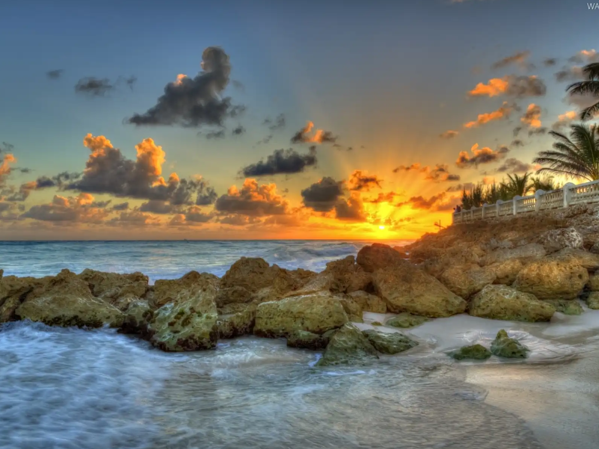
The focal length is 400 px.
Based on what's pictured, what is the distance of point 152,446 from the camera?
341 centimetres

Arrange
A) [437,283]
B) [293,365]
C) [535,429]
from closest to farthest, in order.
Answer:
[535,429], [293,365], [437,283]

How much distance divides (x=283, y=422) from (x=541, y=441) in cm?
221

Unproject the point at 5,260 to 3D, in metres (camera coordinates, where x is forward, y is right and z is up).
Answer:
(33.28, -25.35, -3.09)

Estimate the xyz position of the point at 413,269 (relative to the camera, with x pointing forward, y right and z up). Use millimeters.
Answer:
(8890, 2495, -1006)

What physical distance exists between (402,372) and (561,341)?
303 centimetres

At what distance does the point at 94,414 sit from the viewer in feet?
13.7

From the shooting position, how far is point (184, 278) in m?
10.4

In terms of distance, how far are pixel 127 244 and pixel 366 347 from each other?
7054 centimetres

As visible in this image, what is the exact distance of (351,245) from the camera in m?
64.3

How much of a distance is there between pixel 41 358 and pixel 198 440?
3.81 metres

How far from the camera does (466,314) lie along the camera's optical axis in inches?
323

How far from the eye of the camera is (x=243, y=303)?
9.11 m

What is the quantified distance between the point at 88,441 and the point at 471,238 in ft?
66.6

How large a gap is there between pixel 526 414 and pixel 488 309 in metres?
4.23

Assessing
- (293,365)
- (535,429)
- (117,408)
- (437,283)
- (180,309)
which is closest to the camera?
(535,429)

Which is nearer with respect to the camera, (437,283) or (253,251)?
(437,283)

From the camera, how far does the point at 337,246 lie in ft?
176

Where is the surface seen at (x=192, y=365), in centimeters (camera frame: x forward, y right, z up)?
(571, -155, -204)

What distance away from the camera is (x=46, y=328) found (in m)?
7.15

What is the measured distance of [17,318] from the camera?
24.4 ft

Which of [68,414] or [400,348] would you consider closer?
[68,414]

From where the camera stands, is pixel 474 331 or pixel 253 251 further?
pixel 253 251
